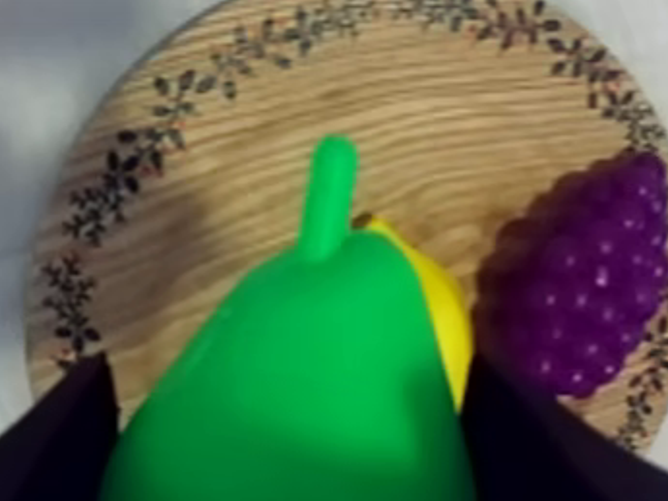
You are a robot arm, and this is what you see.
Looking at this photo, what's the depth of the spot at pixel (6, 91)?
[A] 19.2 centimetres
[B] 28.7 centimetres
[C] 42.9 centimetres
[B] 28.7 centimetres

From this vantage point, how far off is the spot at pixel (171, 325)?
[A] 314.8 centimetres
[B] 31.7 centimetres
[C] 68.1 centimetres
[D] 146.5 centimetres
[B] 31.7 centimetres

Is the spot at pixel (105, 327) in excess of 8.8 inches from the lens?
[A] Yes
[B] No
[A] Yes

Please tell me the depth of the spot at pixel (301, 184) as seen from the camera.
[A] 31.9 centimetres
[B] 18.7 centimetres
[A] 31.9 centimetres

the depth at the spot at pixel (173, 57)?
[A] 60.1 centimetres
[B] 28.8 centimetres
[B] 28.8 centimetres

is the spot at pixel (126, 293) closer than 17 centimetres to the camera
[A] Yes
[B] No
[B] No

